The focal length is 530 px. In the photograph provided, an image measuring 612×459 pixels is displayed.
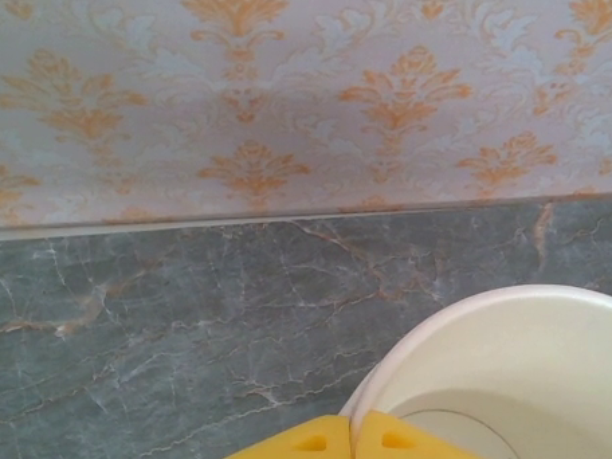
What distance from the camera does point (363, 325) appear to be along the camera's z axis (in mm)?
292

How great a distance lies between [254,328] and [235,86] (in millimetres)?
130

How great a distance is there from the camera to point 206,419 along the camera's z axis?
270 millimetres

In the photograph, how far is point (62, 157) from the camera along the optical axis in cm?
26.5

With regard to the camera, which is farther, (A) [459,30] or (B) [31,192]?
(B) [31,192]

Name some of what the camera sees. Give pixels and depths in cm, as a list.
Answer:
- top cup [567,392]: 12.0 cm

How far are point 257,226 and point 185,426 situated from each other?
116 millimetres

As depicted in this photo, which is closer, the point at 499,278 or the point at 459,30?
the point at 459,30

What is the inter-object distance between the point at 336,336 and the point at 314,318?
15mm

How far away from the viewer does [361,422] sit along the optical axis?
0.08 meters

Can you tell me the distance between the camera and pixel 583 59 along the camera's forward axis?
0.22 m

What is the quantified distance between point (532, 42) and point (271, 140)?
4.94 inches

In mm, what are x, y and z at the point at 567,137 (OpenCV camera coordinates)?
(141, -50, 276)

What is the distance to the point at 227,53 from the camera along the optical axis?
20.9 cm

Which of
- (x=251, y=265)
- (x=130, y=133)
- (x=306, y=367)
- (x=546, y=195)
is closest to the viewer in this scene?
(x=130, y=133)

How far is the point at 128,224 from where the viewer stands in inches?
12.32

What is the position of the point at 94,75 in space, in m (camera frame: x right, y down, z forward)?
(-0.083, -0.061, 0.217)

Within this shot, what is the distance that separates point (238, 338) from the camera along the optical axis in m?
0.29
